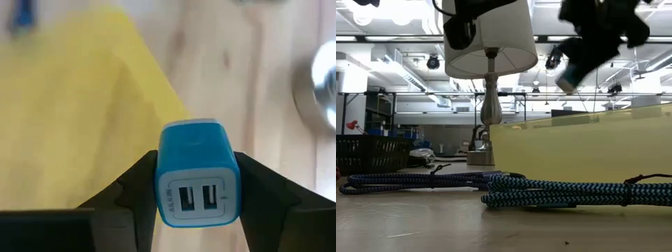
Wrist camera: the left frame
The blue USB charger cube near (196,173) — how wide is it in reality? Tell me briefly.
Something like 30 mm.
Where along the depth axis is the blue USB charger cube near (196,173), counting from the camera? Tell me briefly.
Looks like 80 mm.
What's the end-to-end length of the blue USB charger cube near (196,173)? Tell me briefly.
Maybe 46 mm.
